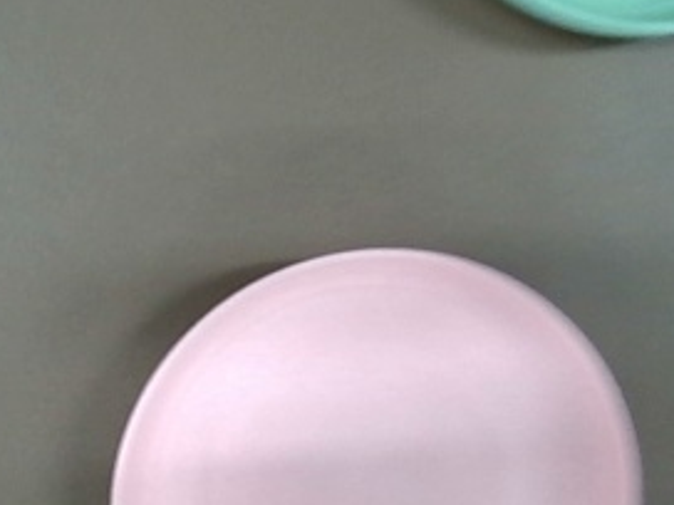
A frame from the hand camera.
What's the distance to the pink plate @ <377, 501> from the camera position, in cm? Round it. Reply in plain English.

The pink plate @ <377, 501> is at a depth of 37 cm.

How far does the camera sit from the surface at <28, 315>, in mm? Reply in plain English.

In camera coordinates, the surface at <28, 315> has a depth of 346 mm.

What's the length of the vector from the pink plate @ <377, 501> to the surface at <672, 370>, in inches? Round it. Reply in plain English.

The vector from the pink plate @ <377, 501> to the surface at <672, 370> has a length of 5 in.

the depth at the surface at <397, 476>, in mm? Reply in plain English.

The surface at <397, 476> appears at a camera distance of 375 mm.

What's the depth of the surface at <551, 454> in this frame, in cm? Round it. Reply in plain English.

From the lens, the surface at <551, 454> is about 38 cm away.

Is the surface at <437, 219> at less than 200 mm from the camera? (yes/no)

No.

